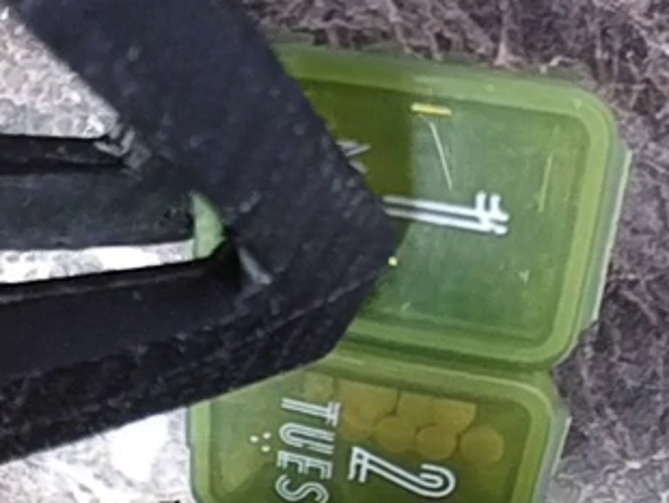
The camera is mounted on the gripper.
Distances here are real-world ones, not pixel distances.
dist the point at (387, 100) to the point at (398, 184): 8 mm
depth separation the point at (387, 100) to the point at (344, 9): 35 mm
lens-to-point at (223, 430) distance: 83 mm
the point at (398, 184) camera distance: 70 mm
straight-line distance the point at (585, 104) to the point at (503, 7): 42 mm
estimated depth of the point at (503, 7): 101 mm
